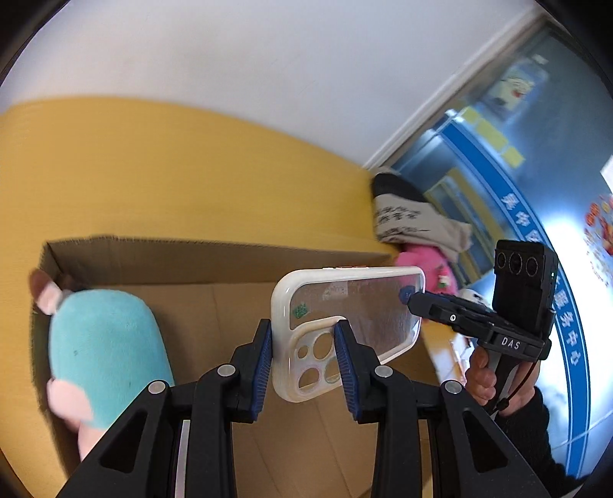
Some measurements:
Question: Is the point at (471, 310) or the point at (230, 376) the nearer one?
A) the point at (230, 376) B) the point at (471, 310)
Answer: A)

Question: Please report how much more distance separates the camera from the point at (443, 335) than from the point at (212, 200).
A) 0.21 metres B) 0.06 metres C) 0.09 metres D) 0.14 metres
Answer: A)

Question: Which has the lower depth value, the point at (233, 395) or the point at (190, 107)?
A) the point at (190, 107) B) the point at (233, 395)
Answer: B)

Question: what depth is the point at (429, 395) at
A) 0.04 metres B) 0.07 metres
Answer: B)

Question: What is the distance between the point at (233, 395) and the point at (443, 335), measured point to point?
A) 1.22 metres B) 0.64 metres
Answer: B)

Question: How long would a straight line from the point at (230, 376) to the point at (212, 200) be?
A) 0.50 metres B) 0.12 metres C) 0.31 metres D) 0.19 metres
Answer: C)

